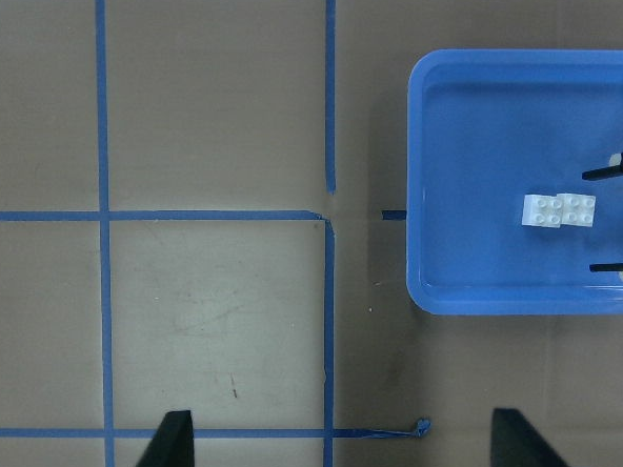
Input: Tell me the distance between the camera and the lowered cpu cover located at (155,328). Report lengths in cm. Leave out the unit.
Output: not in this picture
